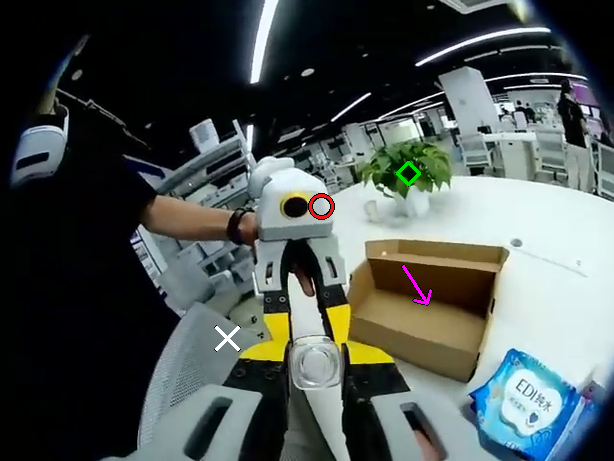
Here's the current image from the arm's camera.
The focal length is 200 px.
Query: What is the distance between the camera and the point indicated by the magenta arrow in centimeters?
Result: 36.1cm
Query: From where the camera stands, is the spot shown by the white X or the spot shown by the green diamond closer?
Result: the spot shown by the white X
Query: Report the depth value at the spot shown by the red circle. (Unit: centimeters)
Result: 18.4cm
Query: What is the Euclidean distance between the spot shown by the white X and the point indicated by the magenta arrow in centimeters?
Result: 39.6cm
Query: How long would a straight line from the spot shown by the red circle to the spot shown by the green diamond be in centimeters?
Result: 60.1cm
